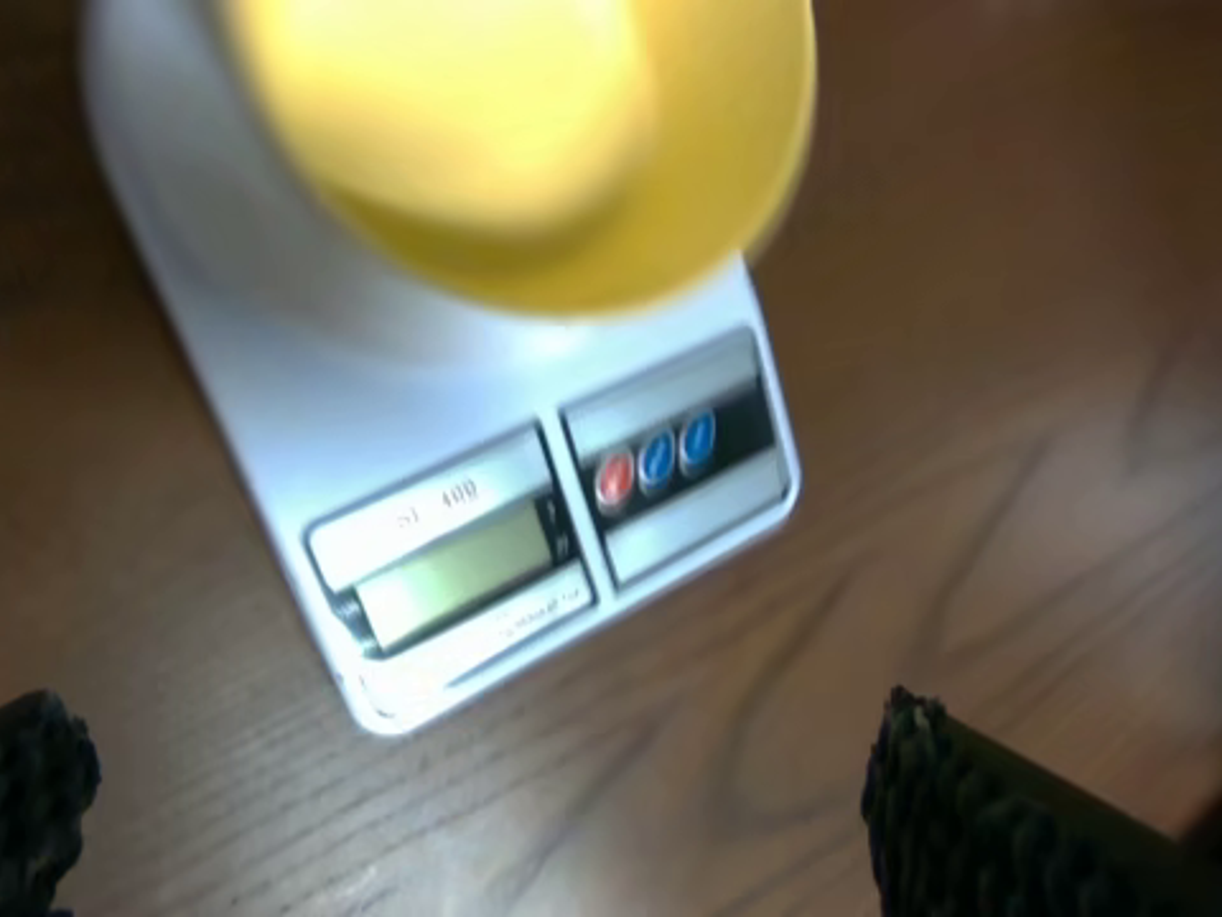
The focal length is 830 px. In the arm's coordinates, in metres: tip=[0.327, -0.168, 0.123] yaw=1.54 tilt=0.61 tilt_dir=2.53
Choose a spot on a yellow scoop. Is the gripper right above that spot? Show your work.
Yellow scoop: pixel (548, 143)
Where the gripper would land: (315, 617)
Gap right in the image: about 0.048 m
Gap up in the image: about 0.114 m
Image right, in the arm's axes = (cos(yaw), sin(yaw)) = (cos(1.54), sin(1.54)) = (0.031, 1.000)
Image up, in the arm's axes = (-sin(yaw), cos(yaw)) = (-1.000, 0.031)
Move = gap right * image right + gap up * image up = 0.048 * (0.031, 1.000) + 0.114 * (-1.000, 0.031) = (-0.113, 0.052) m
New position = tip + move = (0.327, -0.168) + (-0.113, 0.052) = (0.214, -0.116) m
Length of the move = sqrt((-0.113)^2 + 0.052^2) = 0.124 m
Lined up (within 0.02 m)? 0.124 >= 0.02, so no
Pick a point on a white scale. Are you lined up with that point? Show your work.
White scale: pixel (510, 469)
Where the gripper would land: (315, 617)
Gap right in the image: about 0.049 m
Gap up in the image: about 0.037 m
Image right, in the arm's axes = (cos(yaw), sin(yaw)) = (cos(1.54), sin(1.54)) = (0.031, 1.000)
Image up, in the arm's axes = (-sin(yaw), cos(yaw)) = (-1.000, 0.031)
Move = gap right * image right + gap up * image up = 0.049 * (0.031, 1.000) + 0.037 * (-1.000, 0.031) = (-0.035, 0.050) m
New position = tip + move = (0.327, -0.168) + (-0.035, 0.050) = (0.292, -0.118) m
Length of the move = sqrt((-0.035)^2 + 0.050^2) = 0.061 m
Lined up (within 0.02 m)? 0.061 >= 0.02, so no
